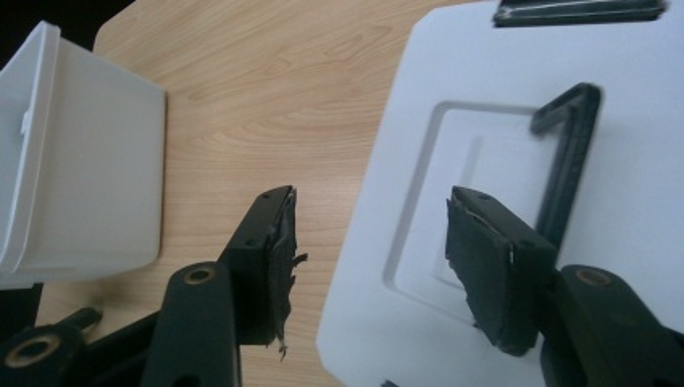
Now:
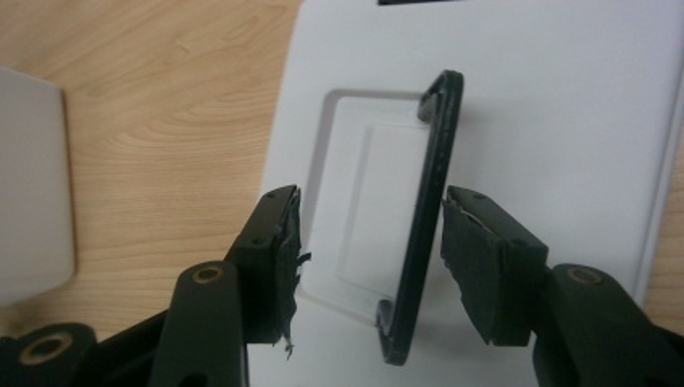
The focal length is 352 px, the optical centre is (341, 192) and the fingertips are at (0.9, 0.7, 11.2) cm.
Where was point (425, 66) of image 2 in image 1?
[542, 84]
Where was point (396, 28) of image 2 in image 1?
[513, 48]
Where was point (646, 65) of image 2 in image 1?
out of view
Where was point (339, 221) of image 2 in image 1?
[439, 224]
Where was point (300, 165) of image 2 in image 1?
[404, 170]
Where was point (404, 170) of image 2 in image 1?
[513, 179]
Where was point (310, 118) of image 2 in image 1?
[417, 127]
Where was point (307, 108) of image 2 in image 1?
[414, 118]
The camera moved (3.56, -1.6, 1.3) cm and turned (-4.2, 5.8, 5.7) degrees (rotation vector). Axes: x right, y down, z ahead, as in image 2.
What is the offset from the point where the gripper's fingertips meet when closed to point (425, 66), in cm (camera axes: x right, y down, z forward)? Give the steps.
Same point in image 1: (542, 84)
Lens distortion: small
Corrected for the turn = (542, 84) rotated by (4.2, -5.8, -5.7) degrees = (489, 44)
Shift in x = 489 - 425 = 64 px
Pixels from centre = 489 - 341 = 148 px
Depth = (focal length * move right - pixels from centre * move ahead) / shift = (352 * 3.56 - 148 * 1.3) / 64 = (1253.12 - 192.4) / 64 = 1060.72 / 64 = 16.6 cm
Right of the camera = (x - centre x) * depth / focal length = (425 - 341) * 16.6 / 352 = 4.0 cm
Down from the camera = (y - centre y) * depth / focal length = (66 - 192) * 16.6 / 352 = -5.9 cm
Offset = (right, down, depth) - fingertips = (4.0, -5.9, 16.6) - (0.9, 0.7, 11.2) = (3.1, -6.6, 5.4) cm
If I closed now, would that point be between the fingertips? no
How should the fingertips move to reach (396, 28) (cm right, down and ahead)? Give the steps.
Same point in image 1: (513, 48)
Lens distortion: small
Corrected for the turn = (513, 48) rotated by (4.2, -5.8, -5.7) degrees = (460, 9)
Shift in x = 460 - 396 = 64 px
Pixels from centre = 460 - 341 = 119 px
Depth = (focal length * move right - pixels from centre * move ahead) / shift = (352 * 3.56 - 119 * 1.3) / 64 = (1253.12 - 154.7) / 64 = 1098.42 / 64 = 17.2 cm
Right of the camera = (x - centre x) * depth / focal length = (396 - 341) * 17.2 / 352 = 2.7 cm
Down from the camera = (y - centre y) * depth / focal length = (28 - 192) * 17.2 / 352 = -8.0 cm
Offset = (right, down, depth) - fingertips = (2.7, -8.0, 17.2) - (0.9, 0.7, 11.2) = (1.8, -8.7, 6.0) cm
If I closed now, would that point be between the fingertips? no
